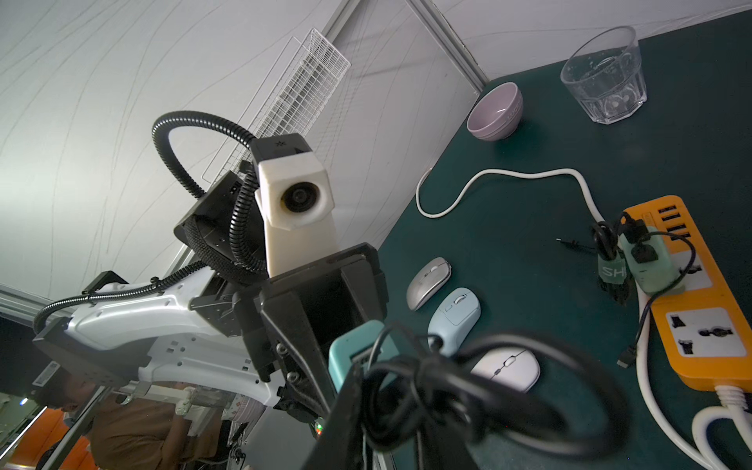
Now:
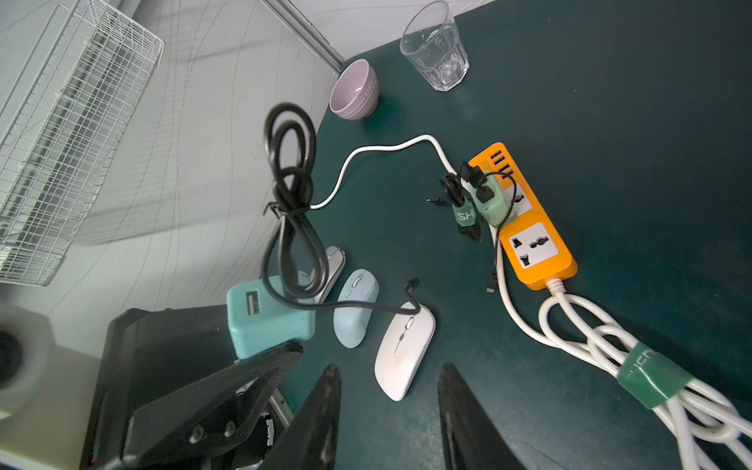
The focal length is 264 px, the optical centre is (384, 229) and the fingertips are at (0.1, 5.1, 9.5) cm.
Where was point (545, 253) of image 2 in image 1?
[722, 348]
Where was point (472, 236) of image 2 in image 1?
[615, 296]
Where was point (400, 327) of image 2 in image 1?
[497, 361]
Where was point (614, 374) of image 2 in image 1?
out of view
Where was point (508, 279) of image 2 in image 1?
[653, 361]
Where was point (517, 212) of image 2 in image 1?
[687, 285]
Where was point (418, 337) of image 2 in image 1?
[516, 379]
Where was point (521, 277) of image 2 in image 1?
[676, 365]
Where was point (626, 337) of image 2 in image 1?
out of view
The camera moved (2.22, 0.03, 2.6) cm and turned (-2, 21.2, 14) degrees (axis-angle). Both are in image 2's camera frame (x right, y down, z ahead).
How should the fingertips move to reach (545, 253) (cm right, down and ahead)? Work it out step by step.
Match in image 1: (722, 348)
Lens distortion: small
With the camera's turn undone = (722, 348) rotated by (2, -21.2, -14) degrees = (551, 255)
Parallax in x = 551 − 545 = 6 px, too small to triangulate
Depth ≈ 25.2 cm
Right of the camera ≈ 15.3 cm
Down from the camera ≈ 2.1 cm
Offset = (right, down, depth) − fingertips = (15.3, 2.1, 25.2) − (0.1, 5.1, 9.5) = (15.2, -3.0, 15.7) cm
Between the fingers? no
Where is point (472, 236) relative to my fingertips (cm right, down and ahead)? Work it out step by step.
Match in image 1: (615, 296)
Lens distortion: small, but non-square pixels can throw off triangulation
Depth ≈ 25.1 cm
Right of the camera = (x − centre x) × depth / focal length = (472 − 384) × 25.1 / 264 = 8.4 cm
Down from the camera = (y − centre y) × depth / focal length = (236 − 229) × 25.1 / 264 = 0.7 cm
Offset = (right, down, depth) − fingertips = (8.4, 0.7, 25.1) − (0.1, 5.1, 9.5) = (8.3, -4.4, 15.6) cm
Between the fingers? no
